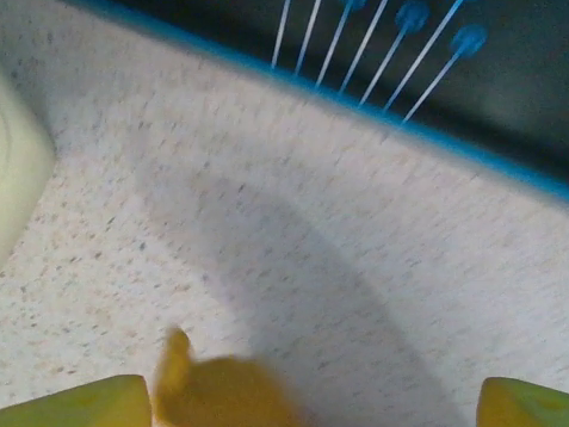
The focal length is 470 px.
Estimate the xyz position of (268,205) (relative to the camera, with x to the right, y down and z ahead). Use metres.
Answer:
(-0.010, -0.005, 0.320)

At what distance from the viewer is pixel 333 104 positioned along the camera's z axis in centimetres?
34.9

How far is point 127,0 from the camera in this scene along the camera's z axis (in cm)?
34.7

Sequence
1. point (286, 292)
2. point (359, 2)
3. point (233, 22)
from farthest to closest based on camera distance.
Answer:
point (233, 22), point (286, 292), point (359, 2)

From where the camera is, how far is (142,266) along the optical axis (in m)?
0.298

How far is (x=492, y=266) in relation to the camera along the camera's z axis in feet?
1.084

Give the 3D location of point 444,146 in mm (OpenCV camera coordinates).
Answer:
(123, -52, 355)

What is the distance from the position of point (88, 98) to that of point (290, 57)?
0.469 feet

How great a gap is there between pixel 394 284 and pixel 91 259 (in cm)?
19.9

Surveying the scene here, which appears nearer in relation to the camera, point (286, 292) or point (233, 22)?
point (286, 292)

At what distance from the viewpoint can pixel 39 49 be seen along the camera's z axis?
328mm

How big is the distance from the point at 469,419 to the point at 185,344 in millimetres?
194

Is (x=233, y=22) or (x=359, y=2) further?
(x=233, y=22)

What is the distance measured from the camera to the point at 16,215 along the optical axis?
0.279 meters

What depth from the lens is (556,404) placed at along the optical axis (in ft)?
0.242

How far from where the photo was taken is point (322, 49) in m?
0.324

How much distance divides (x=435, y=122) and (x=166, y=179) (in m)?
0.204

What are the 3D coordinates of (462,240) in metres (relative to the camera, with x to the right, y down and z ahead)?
(0.130, 0.020, 0.333)

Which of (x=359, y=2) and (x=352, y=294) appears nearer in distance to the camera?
(x=359, y=2)

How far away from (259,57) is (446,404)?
28.0cm

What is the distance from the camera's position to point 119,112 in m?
0.323

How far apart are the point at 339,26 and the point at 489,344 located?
0.238 meters

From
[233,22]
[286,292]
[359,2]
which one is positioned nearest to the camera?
[359,2]
